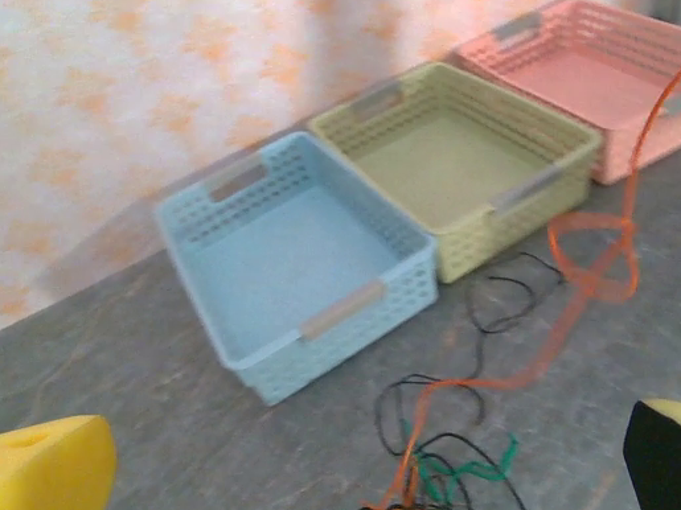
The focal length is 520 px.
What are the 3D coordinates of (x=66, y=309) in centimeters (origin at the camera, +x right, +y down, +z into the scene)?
(-34.1, 6.8, 66.2)

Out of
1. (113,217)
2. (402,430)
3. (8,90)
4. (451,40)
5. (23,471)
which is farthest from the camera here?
(451,40)

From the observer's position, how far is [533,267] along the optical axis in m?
0.512

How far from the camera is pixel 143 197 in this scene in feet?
2.134

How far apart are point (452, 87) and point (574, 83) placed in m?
0.181

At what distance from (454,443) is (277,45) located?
47.6 centimetres

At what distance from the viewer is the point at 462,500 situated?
0.384 metres

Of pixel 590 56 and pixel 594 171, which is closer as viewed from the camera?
pixel 594 171

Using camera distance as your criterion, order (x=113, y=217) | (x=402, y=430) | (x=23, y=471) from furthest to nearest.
(x=113, y=217), (x=402, y=430), (x=23, y=471)

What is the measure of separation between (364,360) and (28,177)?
0.422 metres

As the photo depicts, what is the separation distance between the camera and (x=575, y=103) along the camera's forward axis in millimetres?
678

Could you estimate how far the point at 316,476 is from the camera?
42.7 centimetres

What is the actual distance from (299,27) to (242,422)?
0.446 m

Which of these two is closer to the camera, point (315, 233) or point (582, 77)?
point (315, 233)

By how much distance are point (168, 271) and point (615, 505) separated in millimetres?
530

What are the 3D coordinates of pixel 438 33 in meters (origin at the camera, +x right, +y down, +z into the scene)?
(0.134, -0.303, 0.692)

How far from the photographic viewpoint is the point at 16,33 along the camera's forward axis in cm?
50.4

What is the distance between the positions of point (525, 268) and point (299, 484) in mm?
291

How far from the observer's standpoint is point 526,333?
0.465 m

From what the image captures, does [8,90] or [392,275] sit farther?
[8,90]

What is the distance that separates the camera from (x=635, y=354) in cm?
42.3

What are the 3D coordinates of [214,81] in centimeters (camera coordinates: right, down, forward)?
(-14.7, -20.4, 60.7)

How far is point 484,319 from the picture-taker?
1.598 feet
